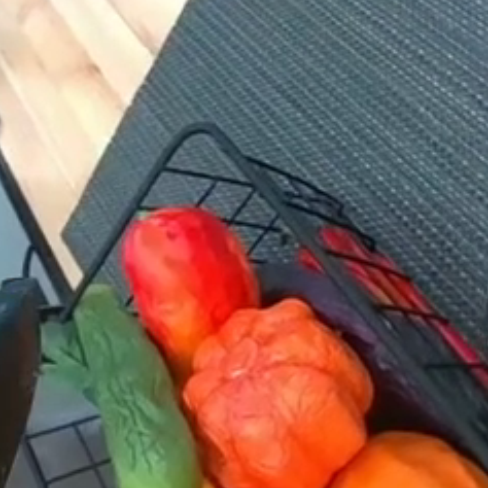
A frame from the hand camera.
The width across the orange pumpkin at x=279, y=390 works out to seven centimetres.
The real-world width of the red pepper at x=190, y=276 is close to six centimetres.
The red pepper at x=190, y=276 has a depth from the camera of thirty centimetres.
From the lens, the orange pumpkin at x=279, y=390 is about twenty-six centimetres away.
